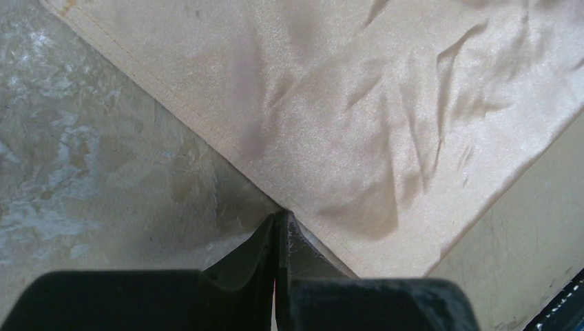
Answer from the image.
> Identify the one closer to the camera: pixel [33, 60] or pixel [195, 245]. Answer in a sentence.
Pixel [33, 60] is closest.
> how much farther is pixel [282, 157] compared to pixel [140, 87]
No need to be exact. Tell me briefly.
Roughly 29 millimeters farther from the camera.
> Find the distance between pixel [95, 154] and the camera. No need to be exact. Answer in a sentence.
I'd estimate 116 millimeters.
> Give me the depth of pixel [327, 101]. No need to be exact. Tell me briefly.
Somewhere near 143 millimeters.
